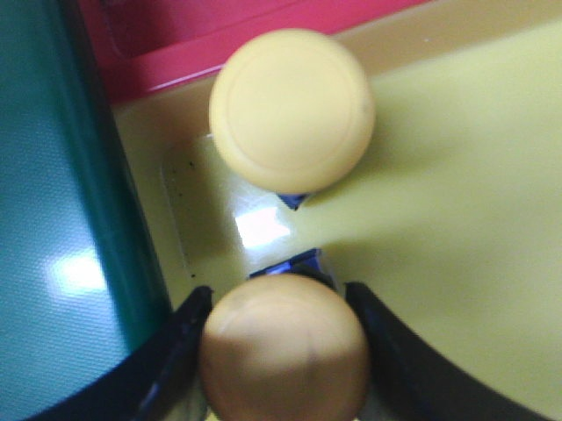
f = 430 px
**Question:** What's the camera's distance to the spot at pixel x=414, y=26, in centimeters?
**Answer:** Approx. 15.4 cm.

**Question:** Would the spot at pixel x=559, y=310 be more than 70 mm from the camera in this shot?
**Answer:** Yes.

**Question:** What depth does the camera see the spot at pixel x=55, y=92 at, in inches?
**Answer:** Approx. 4.5 in.

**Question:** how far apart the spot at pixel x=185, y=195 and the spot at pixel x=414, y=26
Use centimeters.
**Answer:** Approx. 10.8 cm.

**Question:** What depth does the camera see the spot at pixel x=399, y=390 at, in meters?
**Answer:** Approx. 0.071 m.

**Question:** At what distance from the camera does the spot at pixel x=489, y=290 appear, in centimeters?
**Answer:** Approx. 16.7 cm.

